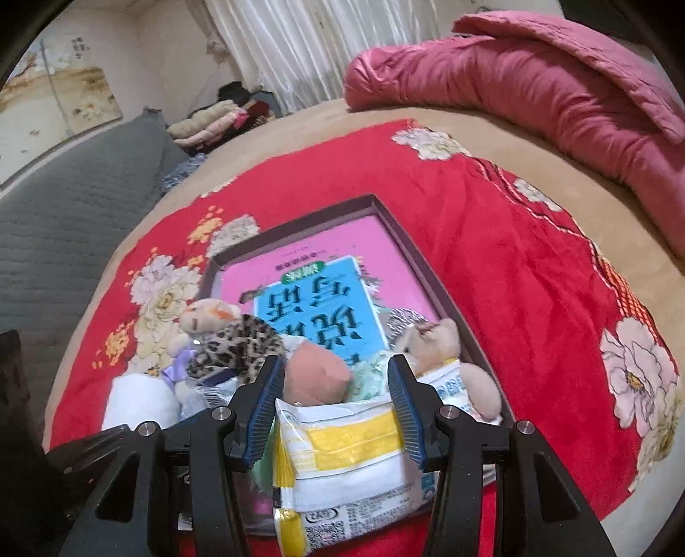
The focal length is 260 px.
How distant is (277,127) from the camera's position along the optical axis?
1111 mm

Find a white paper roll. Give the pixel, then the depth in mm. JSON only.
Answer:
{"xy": [137, 399], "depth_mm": 150}

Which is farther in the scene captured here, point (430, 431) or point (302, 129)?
point (302, 129)

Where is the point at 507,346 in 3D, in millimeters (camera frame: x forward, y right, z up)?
(156, 119, -38)

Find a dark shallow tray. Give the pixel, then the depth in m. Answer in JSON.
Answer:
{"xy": [417, 259], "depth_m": 0.220}

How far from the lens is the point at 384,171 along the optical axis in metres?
0.40

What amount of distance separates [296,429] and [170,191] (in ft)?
4.47

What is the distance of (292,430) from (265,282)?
8.54 inches

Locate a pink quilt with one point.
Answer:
(535,86)

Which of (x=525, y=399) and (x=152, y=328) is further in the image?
(x=152, y=328)

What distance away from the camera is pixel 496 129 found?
43.9 cm

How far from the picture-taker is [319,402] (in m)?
0.14

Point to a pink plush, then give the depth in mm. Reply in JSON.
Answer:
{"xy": [317, 377], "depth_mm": 140}

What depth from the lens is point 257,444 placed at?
2.84 inches

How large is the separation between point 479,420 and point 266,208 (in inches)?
17.24

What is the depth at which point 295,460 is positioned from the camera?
86mm

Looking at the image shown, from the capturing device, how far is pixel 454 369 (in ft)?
0.42

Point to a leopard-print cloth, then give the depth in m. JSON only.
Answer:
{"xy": [240, 343], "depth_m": 0.166}

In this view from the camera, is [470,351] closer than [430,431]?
No

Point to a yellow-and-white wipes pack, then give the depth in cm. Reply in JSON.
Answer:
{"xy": [347, 454], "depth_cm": 9.0}

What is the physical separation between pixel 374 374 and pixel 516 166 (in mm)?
407

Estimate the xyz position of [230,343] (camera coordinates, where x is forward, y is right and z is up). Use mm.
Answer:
(165, -72, -34)

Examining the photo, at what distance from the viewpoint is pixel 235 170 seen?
73.7 centimetres
